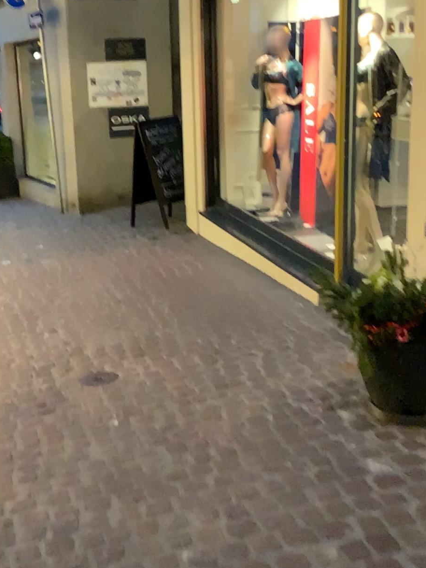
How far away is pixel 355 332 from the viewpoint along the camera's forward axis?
127 inches

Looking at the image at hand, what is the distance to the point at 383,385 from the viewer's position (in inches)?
124

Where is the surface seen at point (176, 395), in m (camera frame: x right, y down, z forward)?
(-0.17, 0.52, 3.52)

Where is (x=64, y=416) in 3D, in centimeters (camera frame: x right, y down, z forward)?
(-66, 59, 334)

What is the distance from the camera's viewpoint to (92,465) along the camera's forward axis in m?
2.88

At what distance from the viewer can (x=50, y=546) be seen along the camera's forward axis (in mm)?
2361

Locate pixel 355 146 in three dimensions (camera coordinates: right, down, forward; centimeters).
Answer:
(84, -81, 439)

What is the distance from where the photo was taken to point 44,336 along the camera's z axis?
4.54 meters

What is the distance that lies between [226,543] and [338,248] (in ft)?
8.75

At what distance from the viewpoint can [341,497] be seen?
2566 mm

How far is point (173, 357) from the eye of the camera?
4055 mm

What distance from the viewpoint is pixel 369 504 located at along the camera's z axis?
2.52 meters

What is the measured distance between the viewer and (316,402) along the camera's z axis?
3.36 metres
